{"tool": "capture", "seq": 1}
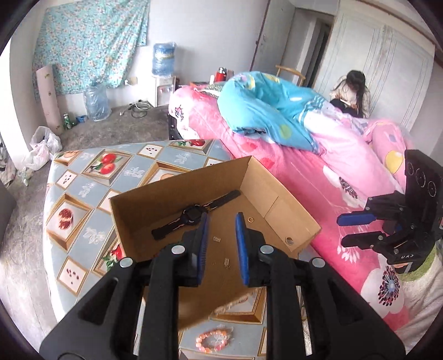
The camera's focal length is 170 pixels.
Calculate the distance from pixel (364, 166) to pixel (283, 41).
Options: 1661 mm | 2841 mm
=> 2841 mm
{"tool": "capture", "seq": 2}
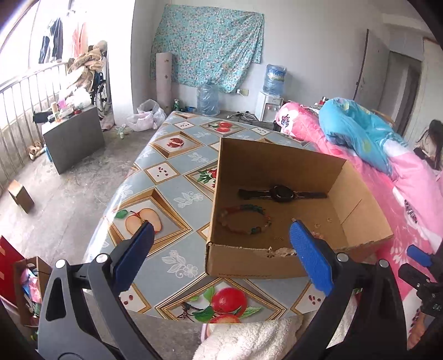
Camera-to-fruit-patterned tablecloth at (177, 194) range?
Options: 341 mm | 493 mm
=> 341 mm
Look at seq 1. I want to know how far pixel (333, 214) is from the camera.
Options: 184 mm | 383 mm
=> 383 mm
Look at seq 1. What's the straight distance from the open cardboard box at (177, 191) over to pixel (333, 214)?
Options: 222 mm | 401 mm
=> 401 mm
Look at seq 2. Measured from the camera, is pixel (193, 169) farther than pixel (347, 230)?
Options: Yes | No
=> Yes
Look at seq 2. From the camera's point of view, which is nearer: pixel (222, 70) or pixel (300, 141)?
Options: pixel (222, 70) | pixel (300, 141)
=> pixel (300, 141)
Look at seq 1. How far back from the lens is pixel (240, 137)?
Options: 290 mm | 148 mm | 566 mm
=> 566 mm
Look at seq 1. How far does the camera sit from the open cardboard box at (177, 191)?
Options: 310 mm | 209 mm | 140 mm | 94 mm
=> 310 mm
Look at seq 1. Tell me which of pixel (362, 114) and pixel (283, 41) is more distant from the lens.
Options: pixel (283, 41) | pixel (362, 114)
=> pixel (283, 41)
